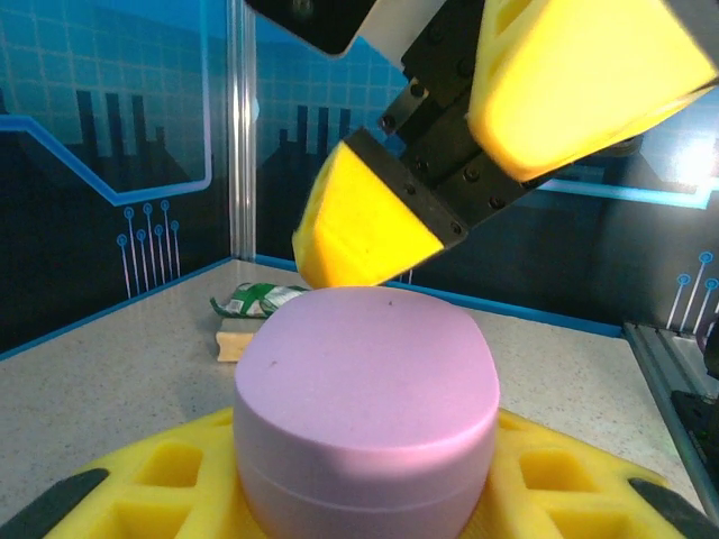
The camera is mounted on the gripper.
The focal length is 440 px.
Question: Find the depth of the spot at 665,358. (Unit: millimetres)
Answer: 602 mm.

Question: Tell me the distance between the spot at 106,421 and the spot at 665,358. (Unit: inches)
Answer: 27.3 in.

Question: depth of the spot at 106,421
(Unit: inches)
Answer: 16.1 in.

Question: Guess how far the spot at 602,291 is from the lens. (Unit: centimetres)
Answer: 71.9 cm.

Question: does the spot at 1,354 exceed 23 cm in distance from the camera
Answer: Yes.

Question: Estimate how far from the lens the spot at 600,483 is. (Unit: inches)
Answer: 2.3 in.

